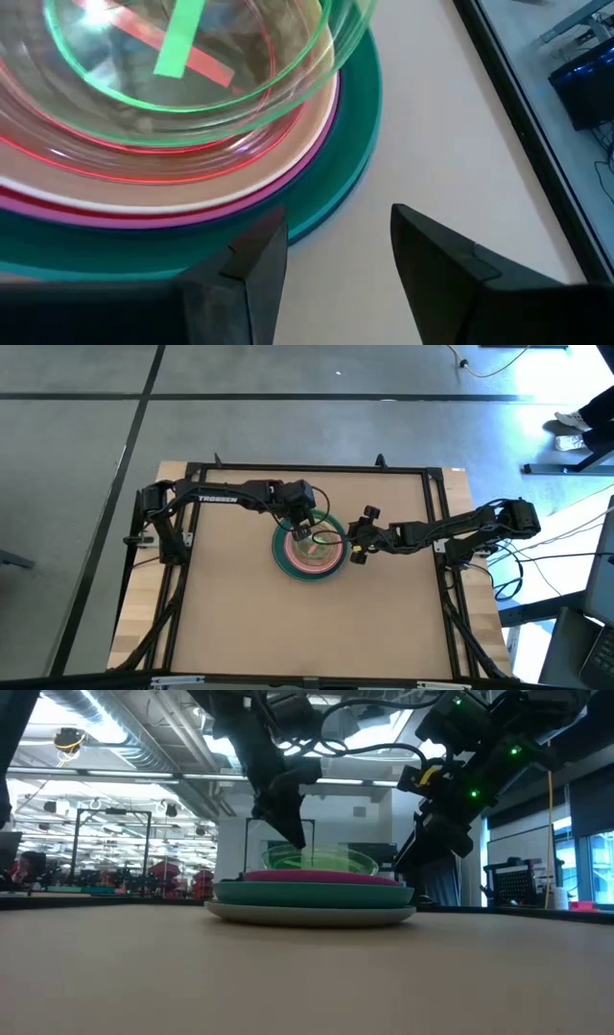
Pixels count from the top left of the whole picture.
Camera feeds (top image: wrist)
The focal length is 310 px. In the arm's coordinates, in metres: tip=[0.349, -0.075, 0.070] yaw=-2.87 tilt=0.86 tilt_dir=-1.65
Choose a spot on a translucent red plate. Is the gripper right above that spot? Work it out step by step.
Translucent red plate: at (144, 164)
Going straight down, the gripper lands at: (275, 259)
Gap right in the image ≈ -0.068 m
Gap up in the image ≈ 0.026 m
Image right, in the arm's axes = (cos(yaw), sin(yaw)) = (cos(-2.87), sin(-2.87)) = (-0.963, -0.268)
Image up, in the arm's axes = (-sin(yaw), cos(yaw)) = (0.268, -0.963)
Move = gap right × image right + gap up × image up = -0.068 × (-0.963, -0.268) + 0.026 × (0.268, -0.963) = (0.072, -0.007) m
Goal = tip + move = (0.349, -0.075) + (0.072, -0.007) = (0.421, -0.082) m
Distance to move = √(0.072² + (-0.007)²) = 0.072 m
Lined up (within 0.02 m)? 0.072 ≥ 0.02, so no
